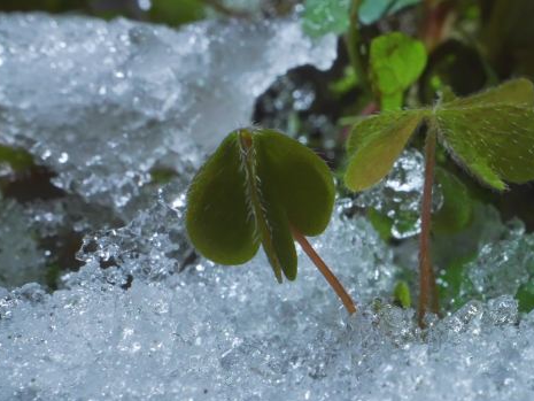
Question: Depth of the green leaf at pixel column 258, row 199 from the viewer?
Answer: 103 mm.

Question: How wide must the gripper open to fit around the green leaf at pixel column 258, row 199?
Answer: 14 mm.

